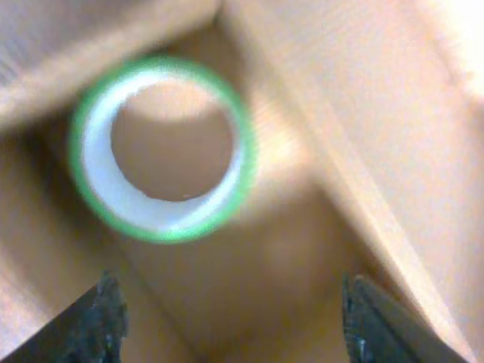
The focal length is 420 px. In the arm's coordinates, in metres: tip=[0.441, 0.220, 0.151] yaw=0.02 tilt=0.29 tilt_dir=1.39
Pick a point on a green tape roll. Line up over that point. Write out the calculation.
Green tape roll: pixel (155, 219)
Going straight down, the gripper lands at: (222, 168)
Offset right in the image: about -0.036 m
Offset up in the image: about -0.022 m
Image right, in the arm's axes = (cos(yaw), sin(yaw)) = (cos(0.02), sin(0.02)) = (1.000, 0.020)
Image up, in the arm's axes = (-sin(yaw), cos(yaw)) = (-0.020, 1.000)
Move = offset right * image right + offset up * image up = -0.036 * (1.000, 0.020) + (-0.022) * (-0.020, 1.000) = (-0.036, -0.023) m
Goal = tip + move = (0.441, 0.220) + (-0.036, -0.023) = (0.405, 0.197) m
Distance to move = sqrt((-0.036)^2 + (-0.023)^2) = 0.043 m
Lined up to begin with (within 0.02 m)? 0.043 >= 0.02, so no
